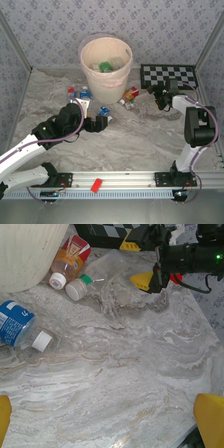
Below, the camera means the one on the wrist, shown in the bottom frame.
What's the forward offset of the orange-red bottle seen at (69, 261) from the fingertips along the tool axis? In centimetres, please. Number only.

32.6

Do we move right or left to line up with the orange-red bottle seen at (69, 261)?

left

